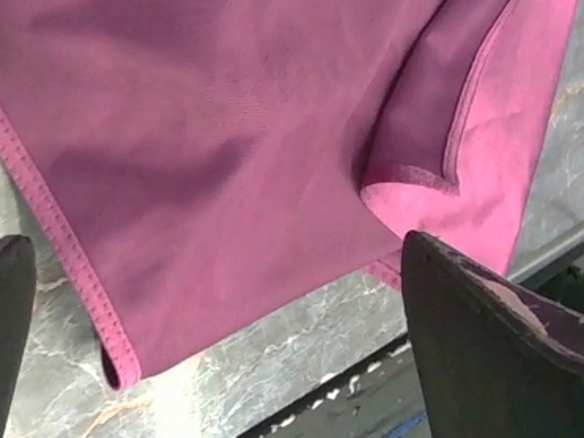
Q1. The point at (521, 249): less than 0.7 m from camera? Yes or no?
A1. Yes.

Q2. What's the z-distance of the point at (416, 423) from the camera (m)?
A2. 0.440 m.

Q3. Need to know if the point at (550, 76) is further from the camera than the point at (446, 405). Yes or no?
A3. Yes.

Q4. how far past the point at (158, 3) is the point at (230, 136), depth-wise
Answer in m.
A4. 0.041 m.

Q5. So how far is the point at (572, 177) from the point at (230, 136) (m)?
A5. 0.340 m.

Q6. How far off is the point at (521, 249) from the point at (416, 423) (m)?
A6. 0.140 m.

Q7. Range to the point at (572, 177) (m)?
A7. 0.511 m.

